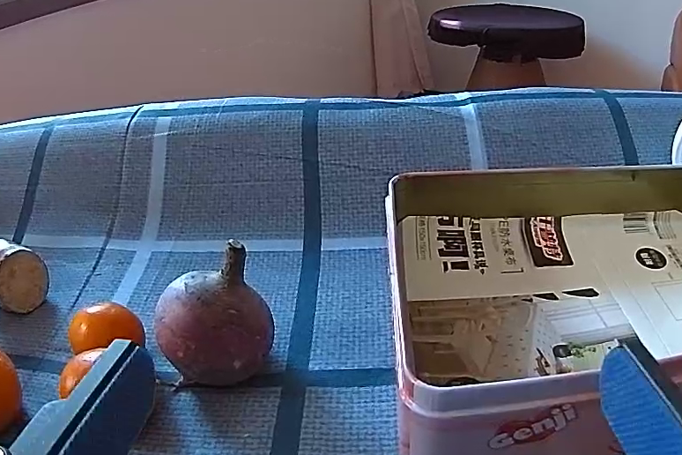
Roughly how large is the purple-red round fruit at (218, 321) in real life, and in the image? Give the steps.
True size ~ 5.0 cm
Edge pixels: (185, 274), (254, 373)
Apparent size = sqrt((254 - 185)**2 + (373 - 274)**2) = 121 px
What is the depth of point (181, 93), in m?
1.526
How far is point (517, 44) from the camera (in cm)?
185.9
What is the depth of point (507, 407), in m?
0.156
